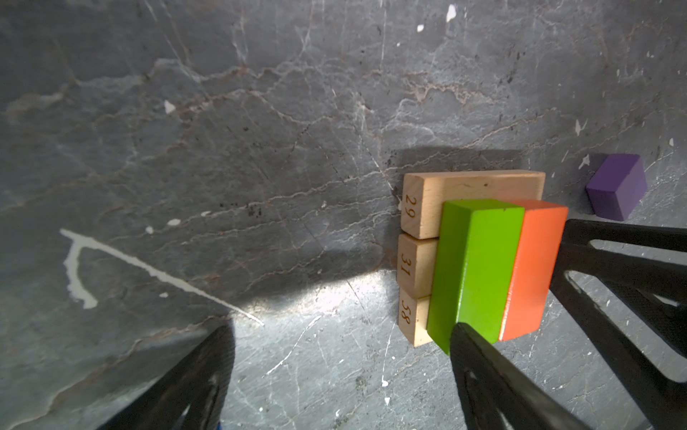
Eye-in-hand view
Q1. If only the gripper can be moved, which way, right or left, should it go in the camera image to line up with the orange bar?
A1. Right.

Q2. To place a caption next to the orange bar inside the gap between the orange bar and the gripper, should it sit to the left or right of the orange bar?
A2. Left.

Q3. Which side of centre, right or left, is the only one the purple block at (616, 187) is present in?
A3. Right.

